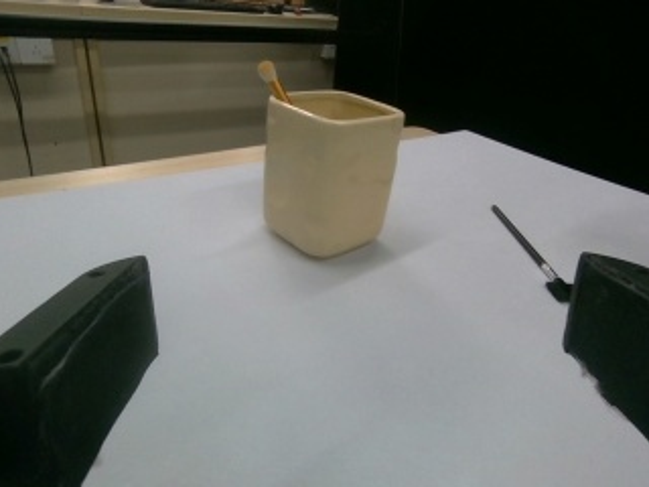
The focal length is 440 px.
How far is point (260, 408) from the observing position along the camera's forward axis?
0.22 m

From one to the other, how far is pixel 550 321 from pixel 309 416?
0.632ft

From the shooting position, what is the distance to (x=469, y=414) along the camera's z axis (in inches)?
9.17

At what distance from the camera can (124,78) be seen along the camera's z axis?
1369 mm

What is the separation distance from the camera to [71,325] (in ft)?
0.21

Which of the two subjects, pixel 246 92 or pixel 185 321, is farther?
pixel 246 92

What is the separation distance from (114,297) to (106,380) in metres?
0.01

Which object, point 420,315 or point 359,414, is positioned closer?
point 359,414

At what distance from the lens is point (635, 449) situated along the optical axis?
0.23 meters

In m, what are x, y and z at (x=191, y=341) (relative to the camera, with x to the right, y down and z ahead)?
(-0.078, 0.058, 0.256)

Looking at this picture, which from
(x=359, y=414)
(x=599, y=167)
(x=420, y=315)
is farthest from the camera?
(x=599, y=167)

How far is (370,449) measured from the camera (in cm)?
20.8

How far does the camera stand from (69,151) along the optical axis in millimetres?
1350

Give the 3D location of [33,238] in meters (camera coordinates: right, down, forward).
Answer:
(-0.221, -0.004, 0.327)

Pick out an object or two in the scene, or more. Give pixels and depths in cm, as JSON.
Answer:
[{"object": "cream square cup", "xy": [329, 173], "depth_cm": 30.0}, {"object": "wooden-handled brush", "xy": [274, 80], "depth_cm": 32.0}, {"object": "thin black brush", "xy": [526, 244], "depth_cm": 40.0}, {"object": "wall socket", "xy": [15, 49], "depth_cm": 113.0}]

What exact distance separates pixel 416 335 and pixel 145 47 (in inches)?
56.00

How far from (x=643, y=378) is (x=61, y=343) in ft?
0.29

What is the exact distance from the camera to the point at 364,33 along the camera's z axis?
1418 millimetres
